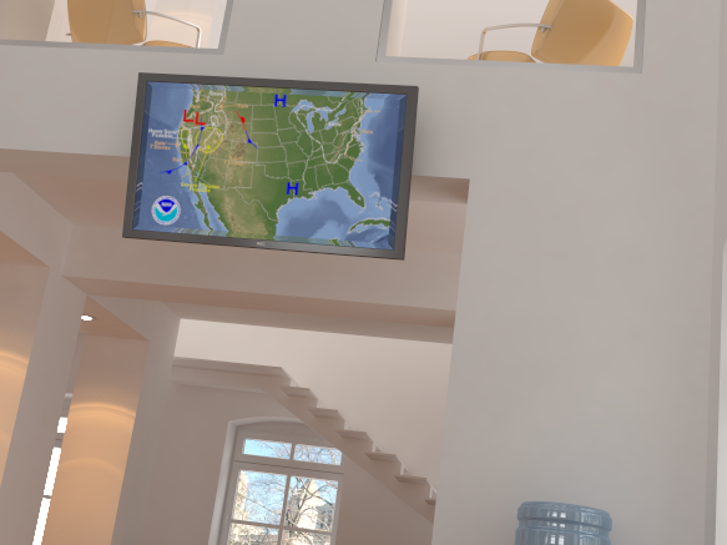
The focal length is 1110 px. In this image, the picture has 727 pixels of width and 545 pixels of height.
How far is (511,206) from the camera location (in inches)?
205

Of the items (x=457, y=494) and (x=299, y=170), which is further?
(x=299, y=170)

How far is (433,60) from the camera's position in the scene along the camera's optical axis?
5.50 m

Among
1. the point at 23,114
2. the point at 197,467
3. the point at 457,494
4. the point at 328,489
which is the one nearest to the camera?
the point at 457,494

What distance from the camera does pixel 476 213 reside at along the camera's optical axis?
5.22m

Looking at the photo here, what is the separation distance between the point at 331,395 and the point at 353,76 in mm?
6522

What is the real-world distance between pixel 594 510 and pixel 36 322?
4.77 meters

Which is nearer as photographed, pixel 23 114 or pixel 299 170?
pixel 299 170

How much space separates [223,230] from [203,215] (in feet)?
0.41

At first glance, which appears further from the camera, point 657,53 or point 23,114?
point 23,114

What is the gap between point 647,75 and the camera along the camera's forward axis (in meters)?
5.30

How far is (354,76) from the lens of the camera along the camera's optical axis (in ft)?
18.1

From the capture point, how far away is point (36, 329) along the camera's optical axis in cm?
783

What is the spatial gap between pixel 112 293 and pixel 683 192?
4812 millimetres

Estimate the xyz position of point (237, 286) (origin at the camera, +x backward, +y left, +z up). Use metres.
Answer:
(-7.91, 0.90, -0.10)

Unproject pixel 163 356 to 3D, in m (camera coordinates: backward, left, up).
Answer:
(-10.45, 1.88, -0.79)

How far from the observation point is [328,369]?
11723 mm

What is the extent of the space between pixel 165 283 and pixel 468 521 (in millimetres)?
3840

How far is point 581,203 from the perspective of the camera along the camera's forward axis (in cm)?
516

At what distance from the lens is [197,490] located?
37.9 ft

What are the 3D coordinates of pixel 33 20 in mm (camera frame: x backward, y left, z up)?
(-5939, 1799, 1371)

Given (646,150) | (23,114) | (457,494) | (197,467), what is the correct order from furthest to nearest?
(197,467)
(23,114)
(646,150)
(457,494)

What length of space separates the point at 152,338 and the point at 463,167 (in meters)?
5.50
